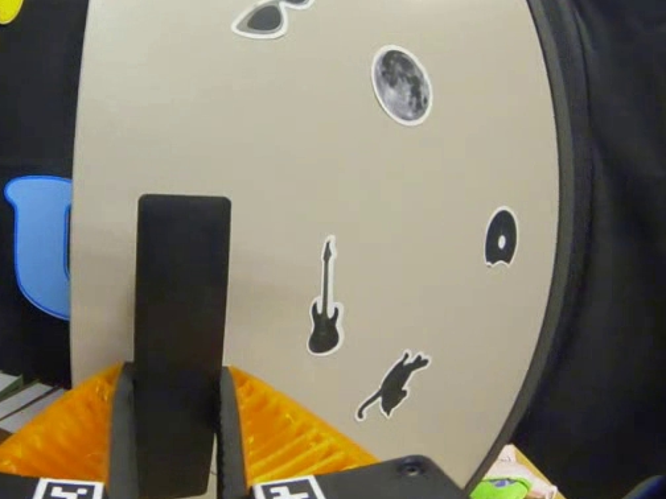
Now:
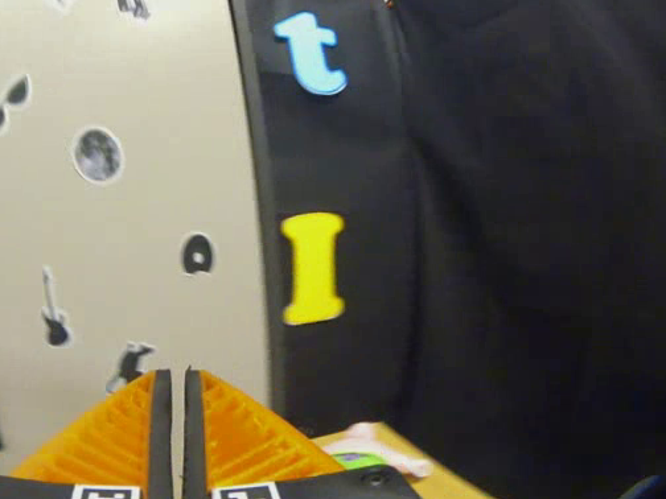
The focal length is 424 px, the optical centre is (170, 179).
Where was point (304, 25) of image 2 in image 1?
hidden
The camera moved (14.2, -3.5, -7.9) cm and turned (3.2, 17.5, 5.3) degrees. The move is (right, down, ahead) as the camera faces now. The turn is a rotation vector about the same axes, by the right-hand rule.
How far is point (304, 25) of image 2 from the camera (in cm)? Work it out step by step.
Same point in image 1: hidden, so can't triangulate
Depth ≈ 100.5 cm
